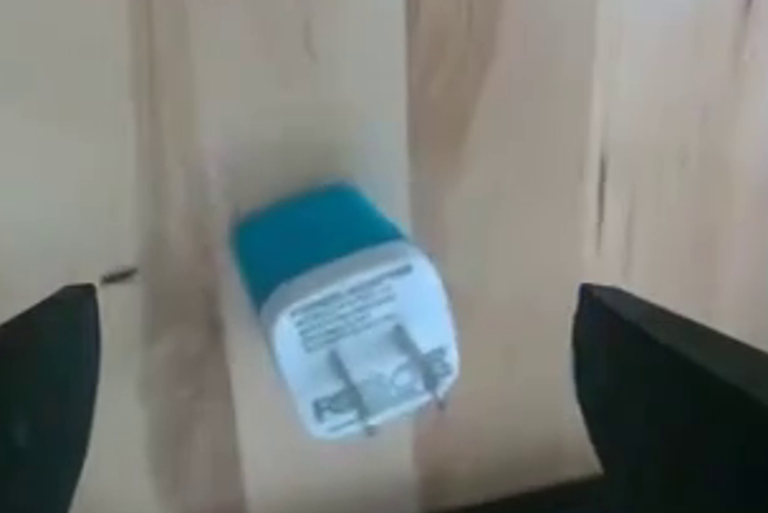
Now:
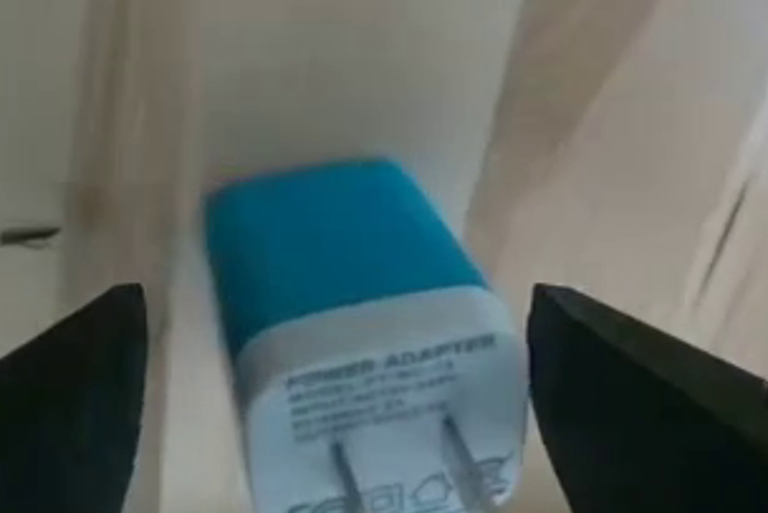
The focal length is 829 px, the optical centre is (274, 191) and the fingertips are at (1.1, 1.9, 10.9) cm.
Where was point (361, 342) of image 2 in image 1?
[330, 282]
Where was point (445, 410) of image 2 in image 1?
[395, 319]
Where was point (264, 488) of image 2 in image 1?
[294, 389]
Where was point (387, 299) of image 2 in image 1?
[344, 256]
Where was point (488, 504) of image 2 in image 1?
[442, 384]
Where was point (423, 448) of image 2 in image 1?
[389, 347]
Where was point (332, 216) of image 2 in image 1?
[310, 221]
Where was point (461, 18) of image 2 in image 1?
[370, 84]
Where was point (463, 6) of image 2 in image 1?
[369, 76]
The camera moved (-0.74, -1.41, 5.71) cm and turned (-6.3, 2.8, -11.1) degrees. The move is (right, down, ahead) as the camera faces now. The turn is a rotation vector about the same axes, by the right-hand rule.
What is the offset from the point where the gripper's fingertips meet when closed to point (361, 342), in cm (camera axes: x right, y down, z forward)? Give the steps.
Same point in image 1: (330, 282)
Lens distortion: small
With the camera's turn undone = (330, 282) rotated by (6.3, -2.8, 11.1) degrees = (280, 196)
Shift in y = 196 - 342 = -146 px
Pixels from centre = 196 - 191 = 5 px
Depth = (focal length * move down - pixels from centre * move ahead) / shift = (829 * (-1.41) - 5 * 5.71) / (-146) = (-1168.89 - 28.55) / (-146) = -1197.44 / (-146) = 8.2 cm
Right of the camera = (x - centre x) * depth / focal length = (361 - 274) * 8.2 / 829 = 0.9 cm
Down from the camera = (y - centre y) * depth / focal length = (342 - 191) * 8.2 / 829 = 1.5 cm
From the fingertips = (right, down, depth) - fingertips = (0.9, 1.5, 8.2) - (1.1, 1.9, 10.9) = (-0.2, -0.4, -2.7) cm
Between the fingers? maybe
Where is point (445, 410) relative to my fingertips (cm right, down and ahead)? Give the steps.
Same point in image 1: (395, 319)
Lens distortion: small
With the camera's turn undone = (395, 319) rotated by (6.3, -2.8, 11.1) degrees = (335, 244)
Shift in y = 244 - 410 = -166 px
Pixels from centre = 244 - 191 = 53 px
Depth = (focal length * move down - pixels from centre * move ahead) / shift = (829 * (-1.41) - 53 * 5.71) / (-166) = (-1168.89 - 302.63) / (-166) = -1471.52 / (-166) = 8.9 cm
Right of the camera = (x - centre x) * depth / focal length = (445 - 274) * 8.9 / 829 = 1.8 cm
Down from the camera = (y - centre y) * depth / focal length = (410 - 191) * 8.9 / 829 = 2.4 cm
From the fingertips = (right, down, depth) - fingertips = (1.8, 2.4, 8.9) - (1.1, 1.9, 10.9) = (0.7, 0.5, -2.0) cm
Between the fingers? yes
